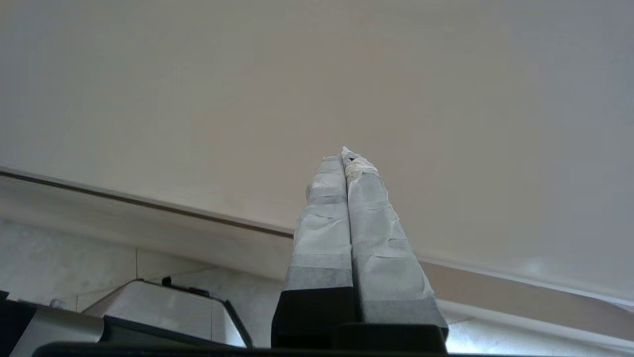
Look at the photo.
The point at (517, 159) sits 27.5 centimetres from the camera.
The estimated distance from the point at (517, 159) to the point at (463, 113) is 6.1 centimetres.
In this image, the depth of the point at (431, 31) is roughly 27.4 centimetres.
